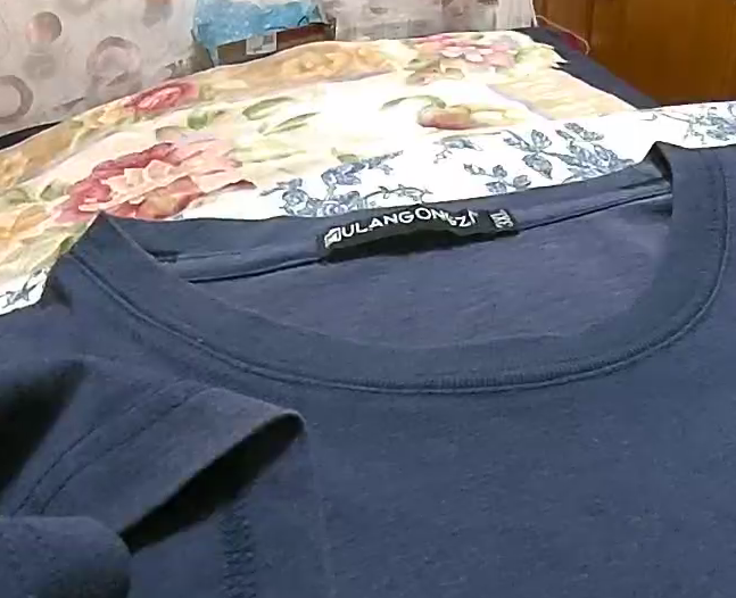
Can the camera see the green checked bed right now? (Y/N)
N.
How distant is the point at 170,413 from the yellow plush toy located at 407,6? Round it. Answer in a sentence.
I don't see any yellow plush toy in this image.
What distance separates the T-shirt located at 679,461 from the point at 548,489? No need to be exact. Tell me briefly.
Roughly 32 millimetres in a straight line.
Estimate the true distance between the point at 410,385 and the point at 71,496. No need to be exact. Tell me briefly.
Around 81 millimetres.
